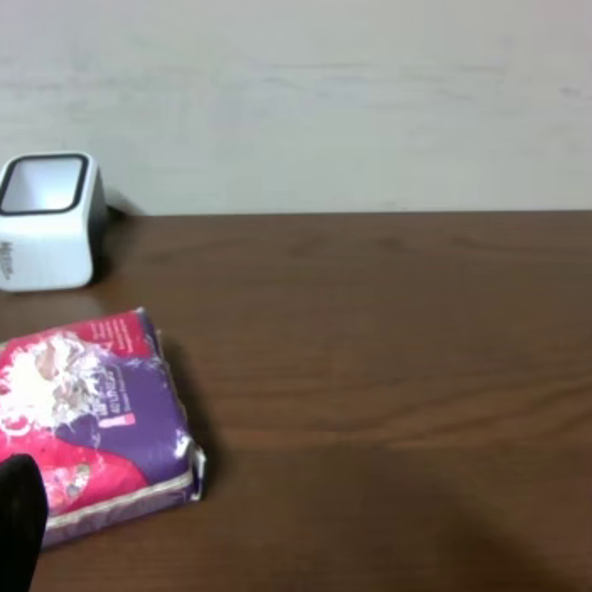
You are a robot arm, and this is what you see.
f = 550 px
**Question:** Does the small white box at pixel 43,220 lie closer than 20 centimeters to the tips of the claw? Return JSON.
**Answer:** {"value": false}

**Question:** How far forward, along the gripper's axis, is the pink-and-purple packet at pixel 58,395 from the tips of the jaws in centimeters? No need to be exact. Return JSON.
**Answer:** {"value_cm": 15}

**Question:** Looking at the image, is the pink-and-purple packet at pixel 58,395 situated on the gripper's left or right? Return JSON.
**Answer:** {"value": "left"}

